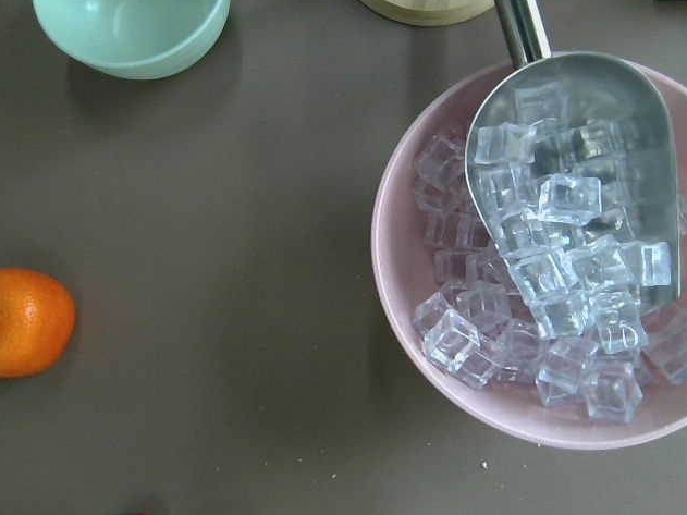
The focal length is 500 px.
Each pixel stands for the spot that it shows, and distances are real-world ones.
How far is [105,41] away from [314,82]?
158 mm

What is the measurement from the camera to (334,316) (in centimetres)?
35.1

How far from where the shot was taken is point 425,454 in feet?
1.092

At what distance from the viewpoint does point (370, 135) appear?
368 millimetres

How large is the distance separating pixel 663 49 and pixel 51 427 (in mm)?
515

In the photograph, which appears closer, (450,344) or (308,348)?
(450,344)

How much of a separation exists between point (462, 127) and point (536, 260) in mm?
91

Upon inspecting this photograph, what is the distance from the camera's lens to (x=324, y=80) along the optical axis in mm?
377

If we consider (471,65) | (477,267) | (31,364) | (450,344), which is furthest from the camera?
(471,65)

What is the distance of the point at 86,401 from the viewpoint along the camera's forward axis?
354 mm

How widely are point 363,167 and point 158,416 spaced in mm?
226

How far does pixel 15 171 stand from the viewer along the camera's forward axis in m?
0.383

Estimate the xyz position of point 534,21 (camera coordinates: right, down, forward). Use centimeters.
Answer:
(9.3, -11.5, 24.3)

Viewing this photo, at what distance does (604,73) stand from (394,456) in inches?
10.15

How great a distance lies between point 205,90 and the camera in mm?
382

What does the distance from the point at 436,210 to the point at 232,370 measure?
6.95 inches

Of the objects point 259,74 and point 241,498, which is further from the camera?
point 259,74

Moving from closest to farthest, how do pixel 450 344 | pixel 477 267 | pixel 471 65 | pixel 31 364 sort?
pixel 450 344 → pixel 477 267 → pixel 31 364 → pixel 471 65

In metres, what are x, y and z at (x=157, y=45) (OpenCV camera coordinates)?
(-0.142, -0.162, 0.382)

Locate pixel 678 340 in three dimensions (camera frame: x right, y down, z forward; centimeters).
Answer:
(17.4, 4.3, 26.0)

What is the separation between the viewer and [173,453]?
0.345 meters

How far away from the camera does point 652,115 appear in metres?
0.245

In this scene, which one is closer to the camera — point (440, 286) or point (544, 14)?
point (440, 286)
